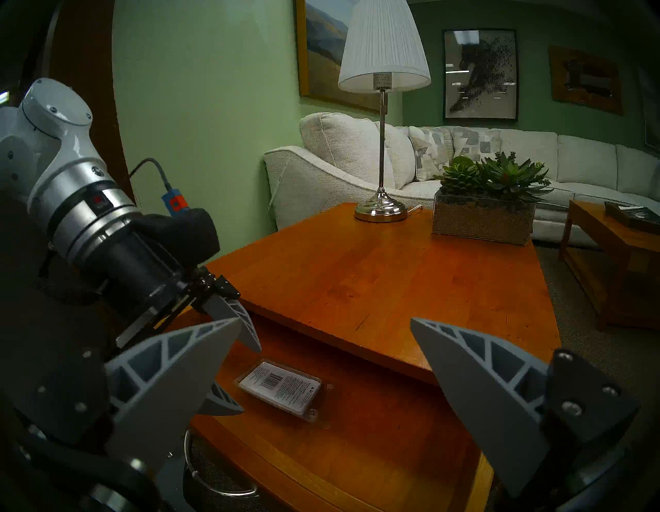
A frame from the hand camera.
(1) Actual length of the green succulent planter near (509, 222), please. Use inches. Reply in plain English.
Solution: Around 7.9 inches, longest side.
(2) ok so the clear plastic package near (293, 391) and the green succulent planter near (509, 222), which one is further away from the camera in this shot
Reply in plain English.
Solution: The farther one is the green succulent planter.
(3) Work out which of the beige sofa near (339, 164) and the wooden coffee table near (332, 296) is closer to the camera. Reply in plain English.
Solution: the wooden coffee table
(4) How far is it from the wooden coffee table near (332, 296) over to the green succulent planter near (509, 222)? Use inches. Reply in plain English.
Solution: Close to 15.6 inches.
